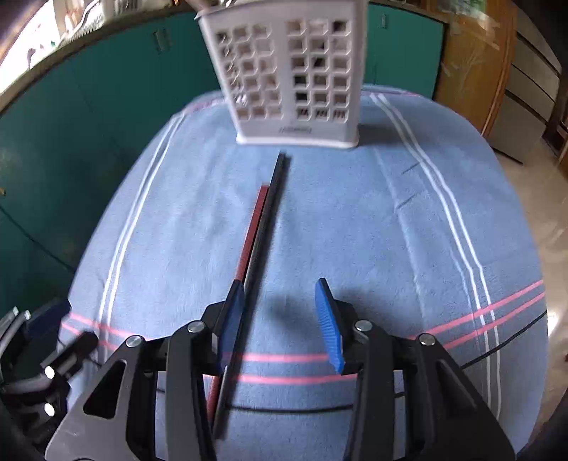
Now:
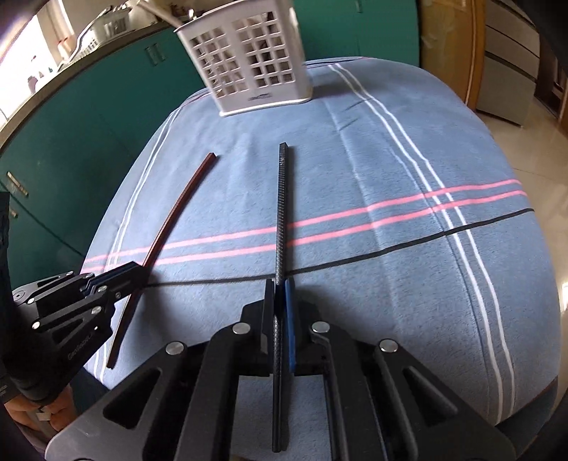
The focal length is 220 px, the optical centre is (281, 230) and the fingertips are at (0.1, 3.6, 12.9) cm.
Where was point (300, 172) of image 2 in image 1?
[355, 276]
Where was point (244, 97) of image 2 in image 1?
[274, 127]
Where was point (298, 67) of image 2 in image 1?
[355, 103]
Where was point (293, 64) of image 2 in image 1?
[352, 98]
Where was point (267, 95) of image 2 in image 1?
[305, 131]
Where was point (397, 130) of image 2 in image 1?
[455, 218]
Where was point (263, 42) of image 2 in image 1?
[320, 59]
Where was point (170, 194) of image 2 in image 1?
[172, 261]
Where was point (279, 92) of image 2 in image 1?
[323, 130]
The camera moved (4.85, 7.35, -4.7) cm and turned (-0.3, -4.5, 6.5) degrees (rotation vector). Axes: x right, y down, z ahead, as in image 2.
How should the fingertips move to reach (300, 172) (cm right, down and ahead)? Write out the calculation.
Same point in image 1: (355, 276)
Lens distortion: small
Without the rotation = (355, 276) rotated by (0.3, 4.5, -6.5) degrees = (380, 266)
Shift in y = 266 - 172 = 94 px
Pixels from centre = 266 - 230 = 36 px
Depth = (focal length * move down - pixels from centre * move ahead) / shift = (220 * 7.35 - 36 * (-4.7)) / 94 = (1617 - (-169.2)) / 94 = 1786.2 / 94 = 19.0 cm
Right of the camera = (x - centre x) * depth / focal length = (300 - 281) * 19.0 / 220 = 1.6 cm
Down from the camera = (y - centre y) * depth / focal length = (172 - 230) * 19.0 / 220 = -5.0 cm
From the fingertips = (right, down, depth) - fingertips = (1.6, -5.0, 19.0) - (0.1, 3.6, 12.9) = (1.5, -8.6, 6.1) cm
Between the fingers? no
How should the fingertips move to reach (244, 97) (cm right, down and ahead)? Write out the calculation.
Same point in image 1: (274, 127)
Lens distortion: too large to triangulate
Depth by eye: about 25.8 cm
Right of the camera: about -5.1 cm
Down from the camera: about -18.2 cm
From the fingertips = (right, down, depth) - fingertips = (-5.1, -18.2, 25.8) - (0.1, 3.6, 12.9) = (-5.2, -21.8, 12.9) cm
Between the fingers? no
